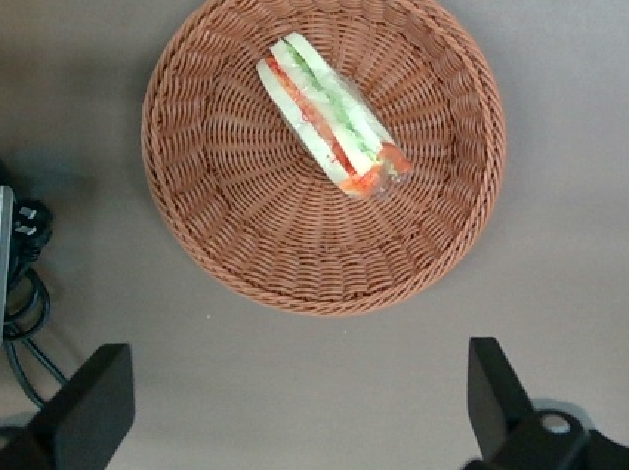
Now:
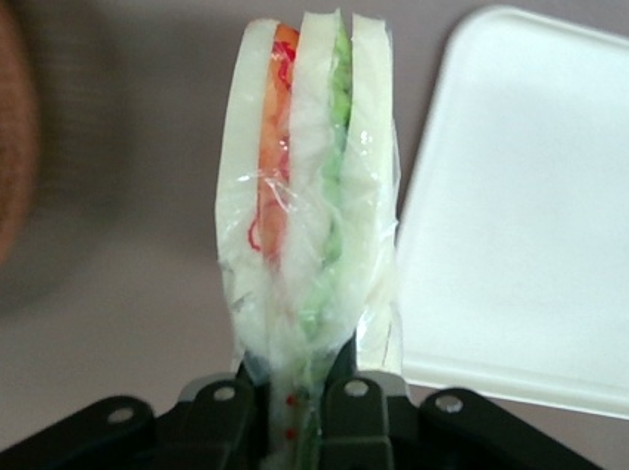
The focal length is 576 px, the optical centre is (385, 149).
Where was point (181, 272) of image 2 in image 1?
[563, 230]
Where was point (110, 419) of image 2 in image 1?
on the gripper
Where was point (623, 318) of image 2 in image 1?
out of view
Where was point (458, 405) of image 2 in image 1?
on the gripper
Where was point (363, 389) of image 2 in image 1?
on the gripper
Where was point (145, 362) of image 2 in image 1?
[538, 299]
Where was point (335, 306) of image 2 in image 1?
out of view
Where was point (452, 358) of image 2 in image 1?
out of view
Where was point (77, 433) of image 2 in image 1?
on the gripper
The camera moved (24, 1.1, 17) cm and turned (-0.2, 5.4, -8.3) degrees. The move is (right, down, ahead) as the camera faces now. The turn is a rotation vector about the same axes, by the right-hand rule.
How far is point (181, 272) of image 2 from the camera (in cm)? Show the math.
In image 1: (563, 230)
Lens distortion: small
Corrected for the turn = (563, 230) rotated by (0.2, -5.4, 8.3) degrees = (492, 247)
Shift in x = 492 − 181 = 311 px
Pixels from centre = 492 − 385 = 107 px
Depth = (focal length × move right − pixels from centre × move ahead) / shift = (576 × 24 − 107 × 17) / 311 = (13824 − 1819) / 311 = 12005 / 311 = 38.6 cm
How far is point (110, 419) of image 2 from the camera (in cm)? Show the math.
In image 1: it moves with the camera, so can't triangulate
Estimated depth ≈ 10.4 cm
